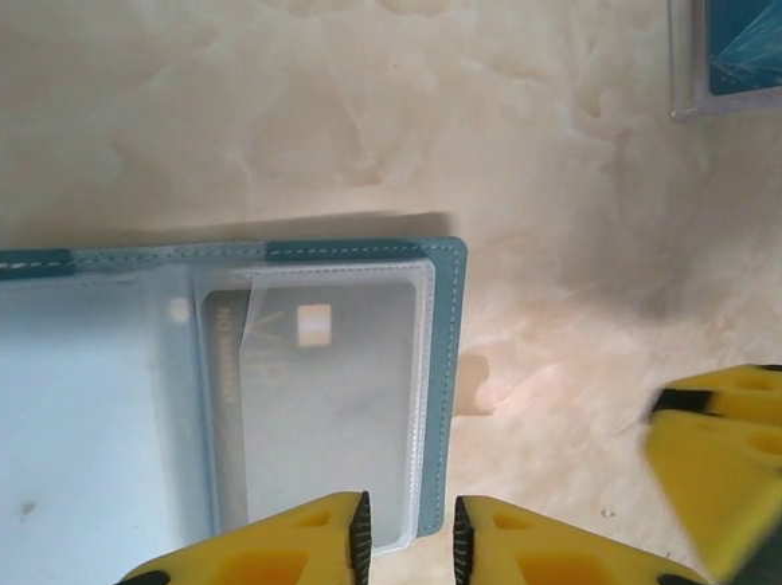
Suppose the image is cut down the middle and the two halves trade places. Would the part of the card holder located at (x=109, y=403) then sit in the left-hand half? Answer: No.
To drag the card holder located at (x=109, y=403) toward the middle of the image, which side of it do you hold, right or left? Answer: Right.
